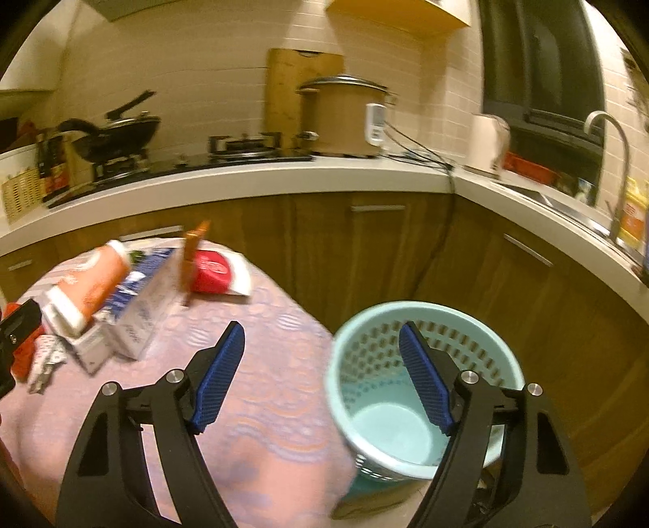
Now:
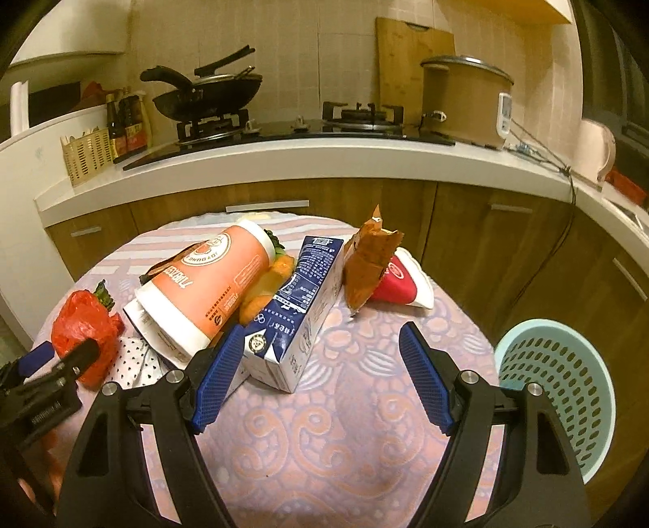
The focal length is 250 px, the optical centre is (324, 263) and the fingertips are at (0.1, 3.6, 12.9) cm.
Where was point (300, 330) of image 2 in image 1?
[132, 307]
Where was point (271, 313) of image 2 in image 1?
[113, 295]
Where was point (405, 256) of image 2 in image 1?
[237, 257]
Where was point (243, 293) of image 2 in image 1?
[107, 287]
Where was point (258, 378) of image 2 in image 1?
[118, 350]
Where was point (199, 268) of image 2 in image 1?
[81, 272]
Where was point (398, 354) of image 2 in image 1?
[214, 331]
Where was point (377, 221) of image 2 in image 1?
[198, 230]
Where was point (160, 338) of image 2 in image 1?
[61, 324]
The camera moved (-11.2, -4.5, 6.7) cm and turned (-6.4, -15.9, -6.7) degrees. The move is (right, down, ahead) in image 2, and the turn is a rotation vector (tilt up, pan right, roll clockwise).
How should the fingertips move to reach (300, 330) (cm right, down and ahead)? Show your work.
In image 1: (132, 307)
Lens distortion: too large to triangulate
Depth ≈ 16.1 cm
Right of the camera = (x − centre x) × depth / focal length = (300 − 324) × 16.1 / 250 = -1.5 cm
Down from the camera = (y − centre y) × depth / focal length = (330 − 263) × 16.1 / 250 = 4.3 cm
From the fingertips = (right, down, depth) − fingertips = (-1.5, 4.3, 16.1) − (0.1, 3.6, 12.9) = (-1.6, 0.7, 3.2) cm
Between the fingers? no
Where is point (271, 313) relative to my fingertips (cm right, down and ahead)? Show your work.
In image 1: (113, 295)
Lens distortion: large, but it has little effect on this depth
Without the rotation = (113, 295) rotated by (6.4, 15.9, 6.7) degrees = (211, 247)
Parallax in y = 247 − 313 = -66 px
Pixels from centre = 247 − 263 = -16 px
Depth = (focal length × move down − pixels from centre × move ahead) / parallax = (250 × (-4.5) − (-16) × 6.7) / (-66) = (-1125 − (-107.2)) / (-66) = -1017.8 / (-66) = 15.4 cm
Right of the camera = (x − centre x) × depth / focal length = (271 − 324) × 15.4 / 250 = -3.3 cm
Down from the camera = (y − centre y) × depth / focal length = (313 − 263) × 15.4 / 250 = 3.1 cm
From the fingertips = (right, down, depth) − fingertips = (-3.3, 3.1, 15.4) − (0.1, 3.6, 12.9) = (-3.4, -0.5, 2.5) cm
Between the fingers? no
